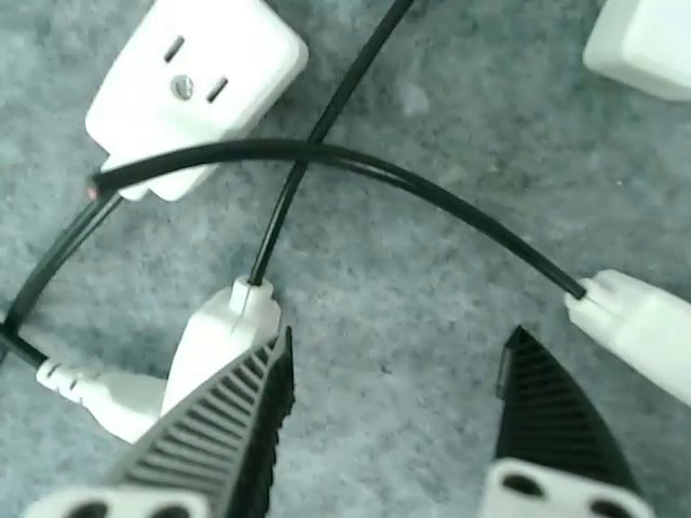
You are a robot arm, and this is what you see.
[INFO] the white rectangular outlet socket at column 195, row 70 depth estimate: 111 millimeters
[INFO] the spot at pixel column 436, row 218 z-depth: 141 millimeters
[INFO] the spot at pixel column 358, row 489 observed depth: 166 millimeters
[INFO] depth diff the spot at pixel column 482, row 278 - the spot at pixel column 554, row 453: 67 millimeters
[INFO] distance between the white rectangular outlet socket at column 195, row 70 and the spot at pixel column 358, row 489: 138 millimeters
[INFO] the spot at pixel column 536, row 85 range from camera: 131 millimeters
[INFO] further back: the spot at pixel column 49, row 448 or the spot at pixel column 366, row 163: the spot at pixel column 49, row 448
